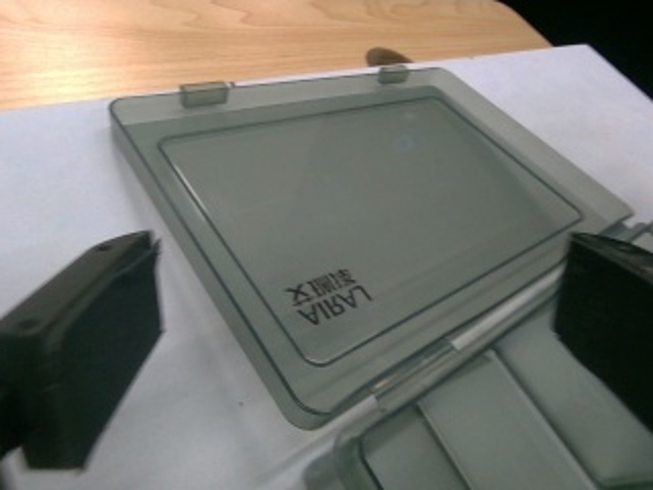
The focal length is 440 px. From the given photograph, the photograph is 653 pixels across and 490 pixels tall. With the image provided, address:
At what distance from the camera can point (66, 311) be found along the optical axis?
0.067 m

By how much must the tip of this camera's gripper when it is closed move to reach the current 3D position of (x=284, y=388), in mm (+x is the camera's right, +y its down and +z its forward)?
(-19, 43, 27)

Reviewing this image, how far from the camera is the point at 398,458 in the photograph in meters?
0.141

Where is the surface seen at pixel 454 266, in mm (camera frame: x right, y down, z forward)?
(56, 9, 198)

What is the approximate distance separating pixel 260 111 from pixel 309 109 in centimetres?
2.7

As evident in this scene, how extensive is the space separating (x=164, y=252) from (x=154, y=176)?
29 millimetres

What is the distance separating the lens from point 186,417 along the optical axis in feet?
0.408

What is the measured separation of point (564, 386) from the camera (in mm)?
177

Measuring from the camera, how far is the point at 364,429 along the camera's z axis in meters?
0.142

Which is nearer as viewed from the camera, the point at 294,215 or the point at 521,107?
the point at 294,215

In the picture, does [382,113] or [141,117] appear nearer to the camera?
[141,117]

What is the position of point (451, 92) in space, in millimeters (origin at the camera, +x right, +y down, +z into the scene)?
(80, -97, 285)

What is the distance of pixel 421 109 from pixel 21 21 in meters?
0.213

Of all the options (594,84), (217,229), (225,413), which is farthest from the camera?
(594,84)

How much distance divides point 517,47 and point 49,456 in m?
0.473

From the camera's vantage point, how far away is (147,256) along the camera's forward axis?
92mm

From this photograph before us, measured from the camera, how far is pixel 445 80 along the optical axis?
0.286m

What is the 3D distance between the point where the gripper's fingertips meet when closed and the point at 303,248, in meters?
0.063

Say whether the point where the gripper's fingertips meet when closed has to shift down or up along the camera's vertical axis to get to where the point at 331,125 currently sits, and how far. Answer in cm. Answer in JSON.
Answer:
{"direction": "up", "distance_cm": 6.1}

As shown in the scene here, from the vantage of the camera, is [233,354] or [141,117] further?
[141,117]

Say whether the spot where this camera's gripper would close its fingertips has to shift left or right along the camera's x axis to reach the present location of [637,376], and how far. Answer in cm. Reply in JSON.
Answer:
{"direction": "right", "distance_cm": 3.9}

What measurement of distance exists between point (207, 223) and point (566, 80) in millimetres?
342

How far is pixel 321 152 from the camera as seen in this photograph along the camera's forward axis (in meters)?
0.207

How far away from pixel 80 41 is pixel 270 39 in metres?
0.113

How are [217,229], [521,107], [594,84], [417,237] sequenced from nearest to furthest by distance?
[217,229] → [417,237] → [521,107] → [594,84]

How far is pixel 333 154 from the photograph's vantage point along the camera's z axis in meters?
0.210

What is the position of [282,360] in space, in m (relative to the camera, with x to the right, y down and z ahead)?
(-0.014, 0.037, 0.144)
